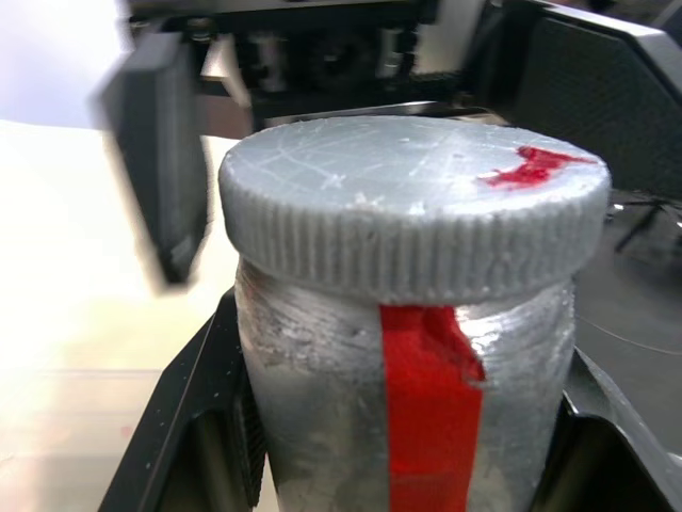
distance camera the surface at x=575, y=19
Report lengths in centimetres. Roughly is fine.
8 centimetres

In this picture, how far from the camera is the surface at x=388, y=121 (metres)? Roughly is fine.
0.08 metres

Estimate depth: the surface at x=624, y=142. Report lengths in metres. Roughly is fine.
0.07 metres

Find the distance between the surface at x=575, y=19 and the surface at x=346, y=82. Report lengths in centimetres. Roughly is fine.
5 centimetres

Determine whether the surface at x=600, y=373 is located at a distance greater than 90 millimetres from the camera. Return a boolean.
false

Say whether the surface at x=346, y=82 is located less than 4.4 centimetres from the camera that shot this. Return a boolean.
false

